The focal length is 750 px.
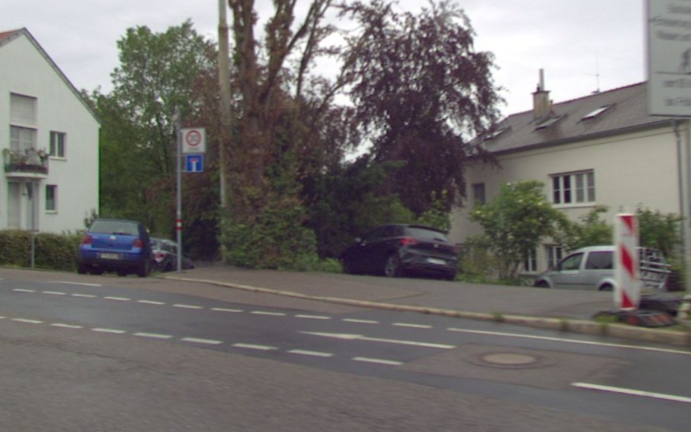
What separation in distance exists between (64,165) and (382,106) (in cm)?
1845

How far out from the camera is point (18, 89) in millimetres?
35437

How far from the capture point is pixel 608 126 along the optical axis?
92.7 feet

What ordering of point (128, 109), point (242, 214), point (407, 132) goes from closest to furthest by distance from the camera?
point (242, 214)
point (407, 132)
point (128, 109)

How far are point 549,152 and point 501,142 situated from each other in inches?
229

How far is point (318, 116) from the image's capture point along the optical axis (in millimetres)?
19152

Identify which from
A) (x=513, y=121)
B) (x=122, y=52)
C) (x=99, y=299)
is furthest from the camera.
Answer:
(x=122, y=52)

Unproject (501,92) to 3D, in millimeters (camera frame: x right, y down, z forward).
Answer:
(6656, -5130, 31827)

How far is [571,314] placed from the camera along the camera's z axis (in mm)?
9302

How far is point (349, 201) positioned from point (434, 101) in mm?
9024

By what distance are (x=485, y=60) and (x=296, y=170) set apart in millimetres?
17664

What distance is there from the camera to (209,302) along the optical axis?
11705 millimetres

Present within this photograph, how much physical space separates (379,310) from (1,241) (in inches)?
886

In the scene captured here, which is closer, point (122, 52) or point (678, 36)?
point (678, 36)

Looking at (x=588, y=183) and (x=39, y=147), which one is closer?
(x=588, y=183)

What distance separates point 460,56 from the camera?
32.7 metres

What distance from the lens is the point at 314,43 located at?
1966cm

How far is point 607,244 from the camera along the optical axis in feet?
80.8

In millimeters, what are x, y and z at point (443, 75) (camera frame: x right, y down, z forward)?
(4069, -5667, 30910)

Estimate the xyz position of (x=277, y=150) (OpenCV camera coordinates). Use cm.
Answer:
(-172, -162, 1877)

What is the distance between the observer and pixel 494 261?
96.4 ft

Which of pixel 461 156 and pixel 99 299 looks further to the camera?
pixel 461 156

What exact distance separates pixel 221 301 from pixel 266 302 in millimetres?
832
